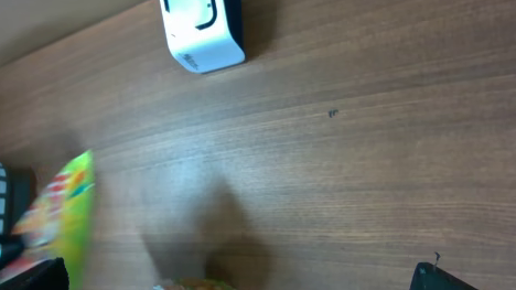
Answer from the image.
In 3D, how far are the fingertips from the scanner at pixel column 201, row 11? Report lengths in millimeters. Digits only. 381
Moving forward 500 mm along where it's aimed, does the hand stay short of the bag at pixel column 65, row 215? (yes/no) No.
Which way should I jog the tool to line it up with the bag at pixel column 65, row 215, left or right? left
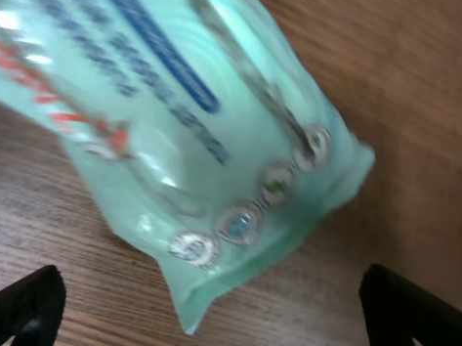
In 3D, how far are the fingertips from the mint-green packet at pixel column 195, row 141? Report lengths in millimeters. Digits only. 44
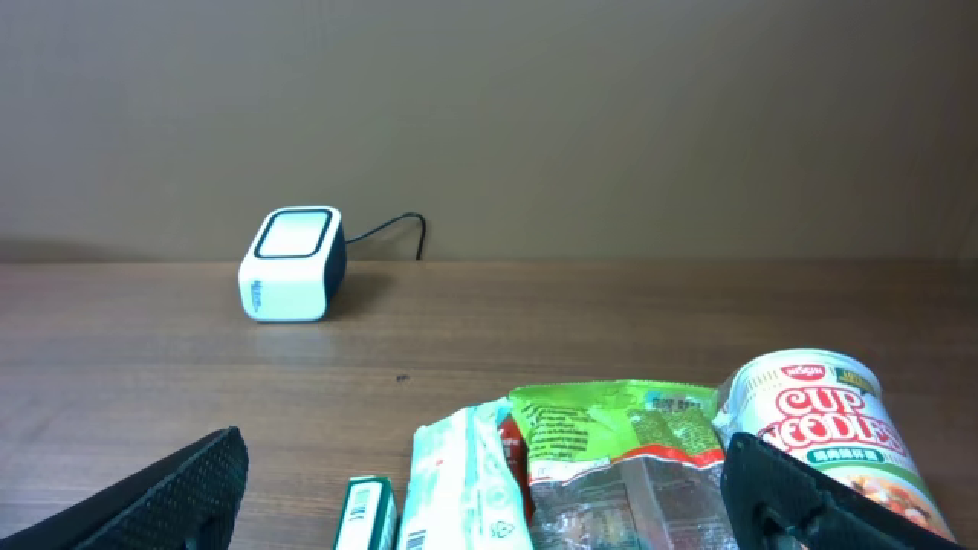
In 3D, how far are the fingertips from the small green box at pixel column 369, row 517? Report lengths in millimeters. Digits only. 194
